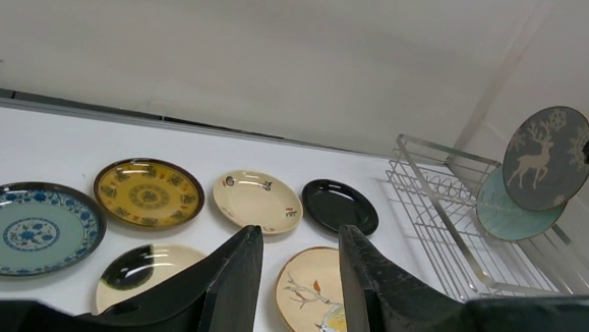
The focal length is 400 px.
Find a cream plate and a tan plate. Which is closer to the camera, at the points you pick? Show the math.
Cream plate: pixel (144, 266), depth ~ 47.5 cm
Tan plate: pixel (307, 288), depth ~ 54.6 cm
Compare the depths: 47.5 < 54.6
Answer: cream plate
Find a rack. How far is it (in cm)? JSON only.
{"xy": [538, 259], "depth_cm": 88.6}
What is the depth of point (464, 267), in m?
0.750
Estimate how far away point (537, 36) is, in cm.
92.6
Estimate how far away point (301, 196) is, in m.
0.707
